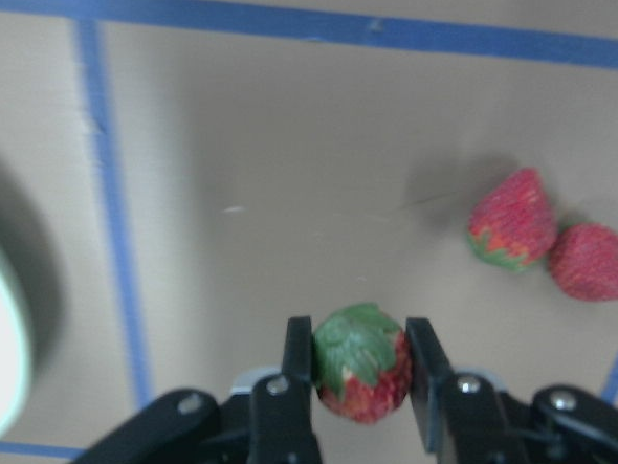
What distance is there between pixel x=498, y=457 and pixel x=163, y=274? I need it in millimetres. Reply in plain English.
Just about 171 mm.
am i right that pixel x=245, y=340 is further from camera than pixel x=236, y=205
Yes
Is pixel x=477, y=95 nearer the camera than pixel x=312, y=230, or is it the reverse? Reply in plain English.
Pixel x=477, y=95, I think.
How far does the camera sit from pixel x=316, y=420? I need it in millimetres. Reply in plain English.
Around 258 mm.
Distance, pixel x=245, y=340 to pixel x=477, y=95? I need it in millimetres. Reply in plain English.
approx 149 mm
Between pixel x=163, y=274 and pixel x=498, y=457, which is further from where the shot was taken? Reply in plain English.
It would be pixel x=163, y=274.
